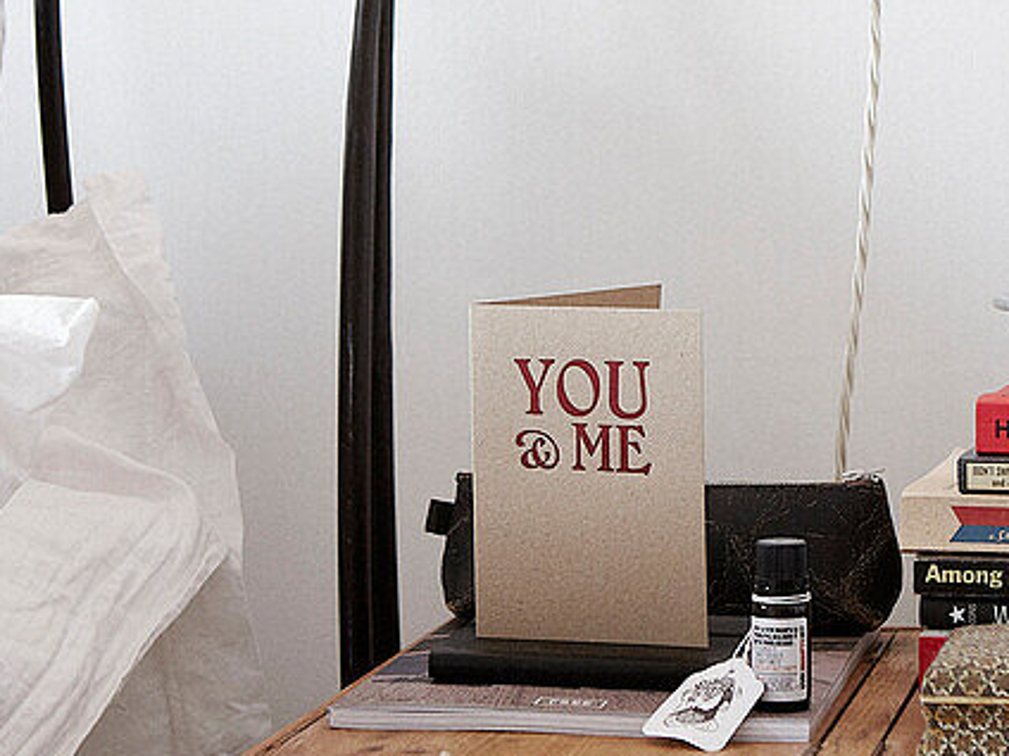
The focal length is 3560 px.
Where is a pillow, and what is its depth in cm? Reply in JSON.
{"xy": [184, 443], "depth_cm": 167.3}
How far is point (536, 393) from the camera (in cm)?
146.4
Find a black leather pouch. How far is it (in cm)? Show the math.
Pixel: (734, 538)
Opposite edges: (424, 528), (900, 555)
Span in pixels = √((900 − 424)² + (555 − 528)²) = 477 px
Physical span ≈ 20.8 cm
Distance = focal length × physical span / span in pixels = 3560 × 20.8 / 477 = 155.2 cm
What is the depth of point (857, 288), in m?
1.74
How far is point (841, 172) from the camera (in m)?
1.74
